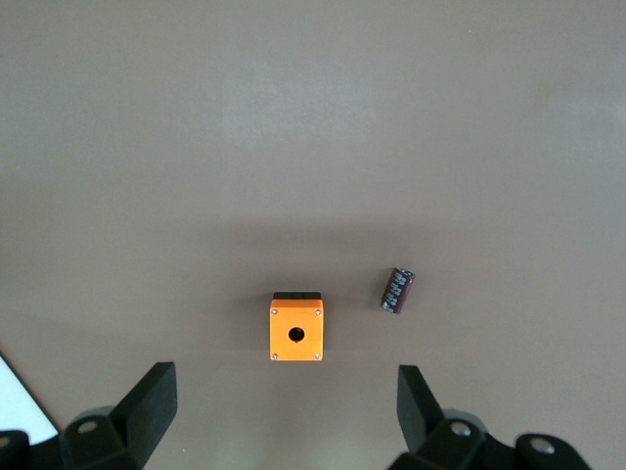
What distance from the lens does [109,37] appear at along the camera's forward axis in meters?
0.487

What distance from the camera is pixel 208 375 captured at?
1.935 feet

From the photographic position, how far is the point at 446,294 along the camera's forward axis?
57.5cm

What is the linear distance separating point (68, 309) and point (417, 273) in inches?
20.61

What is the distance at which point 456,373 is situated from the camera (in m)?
0.603

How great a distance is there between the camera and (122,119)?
20.02 inches

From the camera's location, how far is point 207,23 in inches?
19.20

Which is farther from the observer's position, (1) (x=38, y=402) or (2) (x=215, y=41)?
(1) (x=38, y=402)

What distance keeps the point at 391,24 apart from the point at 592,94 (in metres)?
0.297

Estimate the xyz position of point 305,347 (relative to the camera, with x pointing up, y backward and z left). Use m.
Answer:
(-0.152, -0.521, 0.013)

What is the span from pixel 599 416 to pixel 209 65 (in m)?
0.820

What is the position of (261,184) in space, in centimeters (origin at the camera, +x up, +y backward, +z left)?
(7.3, -53.2, 7.6)

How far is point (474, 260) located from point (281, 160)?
32.2 cm

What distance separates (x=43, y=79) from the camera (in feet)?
1.624

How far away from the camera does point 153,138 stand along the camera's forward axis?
20.27 inches

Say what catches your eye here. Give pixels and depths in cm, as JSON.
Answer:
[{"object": "cube", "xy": [294, 331], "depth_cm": 52.8}]

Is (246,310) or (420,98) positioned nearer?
(420,98)

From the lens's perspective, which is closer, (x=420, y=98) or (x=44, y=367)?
(x=420, y=98)
